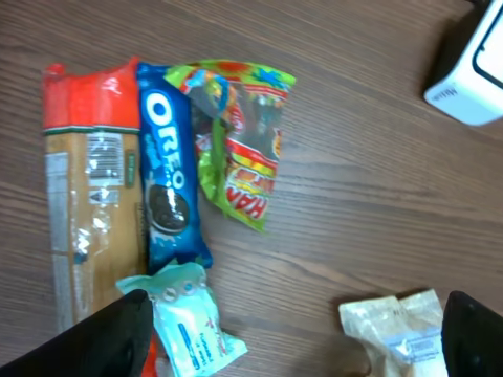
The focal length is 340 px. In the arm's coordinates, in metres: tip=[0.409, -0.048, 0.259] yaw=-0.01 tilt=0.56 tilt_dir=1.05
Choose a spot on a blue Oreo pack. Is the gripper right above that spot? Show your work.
Blue Oreo pack: pixel (165, 136)
Spot straight below the gripper: (215, 228)
Gap right in the picture ≈ -0.049 m
Gap up in the picture ≈ 0.086 m
Picture right, in the arm's axes = (cos(yaw), sin(yaw)) = (cos(-0.01), sin(-0.01)) = (1.000, -0.010)
Picture up, in the arm's axes = (-sin(yaw), cos(yaw)) = (0.010, 1.000)
Move = gap right · picture right + gap up · picture up = -0.049 · (1.000, -0.010) + 0.086 · (0.010, 1.000) = (-0.048, 0.086) m
New position = tip + move = (0.409, -0.048) + (-0.048, 0.086) = (0.361, 0.038) m
Length of the move = √((-0.048)² + 0.086²) = 0.098 m
Lined up (within 0.02 m)? 0.098 ≥ 0.02, so no
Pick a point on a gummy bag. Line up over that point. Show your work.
Gummy bag: pixel (237, 90)
Spot straight below the gripper: (215, 228)
Gap right in the picture ≈ 0.011 m
Gap up in the picture ≈ 0.123 m
Picture right, in the arm's axes = (cos(yaw), sin(yaw)) = (cos(-0.01), sin(-0.01)) = (1.000, -0.010)
Picture up, in the arm's axes = (-sin(yaw), cos(yaw)) = (0.010, 1.000)
Move = gap right · picture right + gap up · picture up = 0.011 · (1.000, -0.010) + 0.123 · (0.010, 1.000) = (0.012, 0.123) m
New position = tip + move = (0.409, -0.048) + (0.012, 0.123) = (0.421, 0.075) m
Length of the move = √(0.012² + 0.123²) = 0.124 m
Lined up before moving (within 0.02 m)? 0.124 ≥ 0.02, so no
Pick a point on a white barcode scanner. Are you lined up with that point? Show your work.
White barcode scanner: pixel (500, 41)
Spot straight below the gripper: (215, 228)
Gap right in the picture ≈ 0.287 m
Gap up in the picture ≈ 0.202 m
Picture right, in the arm's axes = (cos(yaw), sin(yaw)) = (cos(-0.01), sin(-0.01)) = (1.000, -0.010)
Picture up, in the arm's axes = (-sin(yaw), cos(yaw)) = (0.010, 1.000)
Move = gap right · picture right + gap up · picture up = 0.287 · (1.000, -0.010) + 0.202 · (0.010, 1.000) = (0.289, 0.199) m
New position = tip + move = (0.409, -0.048) + (0.289, 0.199) = (0.698, 0.151) m
Length of the move = √(0.289² + 0.199²) = 0.351 m
Lined up (within 0.02 m)? 0.351 ≥ 0.02, so no
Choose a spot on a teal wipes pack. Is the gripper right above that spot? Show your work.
Teal wipes pack: pixel (200, 349)
Spot straight below the gripper: (215, 228)
Gap right in the picture ≈ -0.016 m
Gap up in the picture ≈ -0.104 m
Picture right, in the arm's axes = (cos(yaw), sin(yaw)) = (cos(-0.01), sin(-0.01)) = (1.000, -0.010)
Picture up, in the arm's axes = (-sin(yaw), cos(yaw)) = (0.010, 1.000)
Move = gap right · picture right + gap up · picture up = -0.016 · (1.000, -0.010) + (-0.104) · (0.010, 1.000) = (-0.017, -0.104) m
New position = tip + move = (0.409, -0.048) + (-0.017, -0.104) = (0.392, -0.152) m
Length of the move = √((-0.017)² + (-0.104)²) = 0.105 m
Lined up (within 0.02 m)? 0.105 ≥ 0.02, so no
